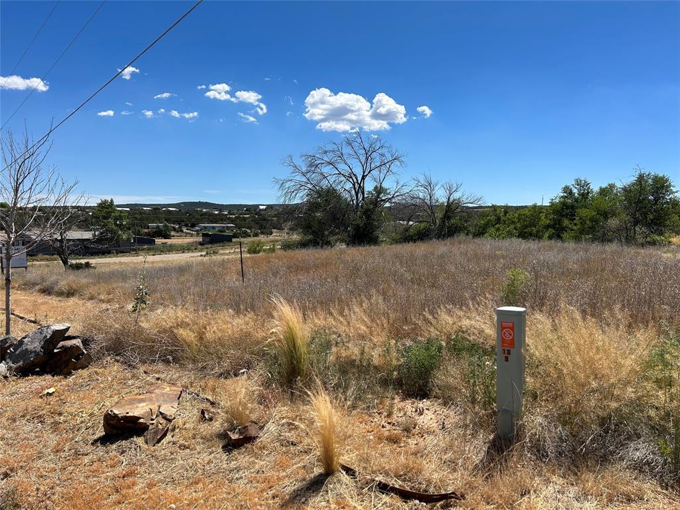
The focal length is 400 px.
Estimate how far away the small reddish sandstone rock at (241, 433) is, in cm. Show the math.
Edges: (226, 442), (260, 428)
Real size ≈ 31.9 cm
Apparent size = √((260 − 226)² + (442 − 428)²) = 37 px
Distance from the camera = focal length × real size / apparent size = 400 × 31.9 / 37 = 344.9 cm
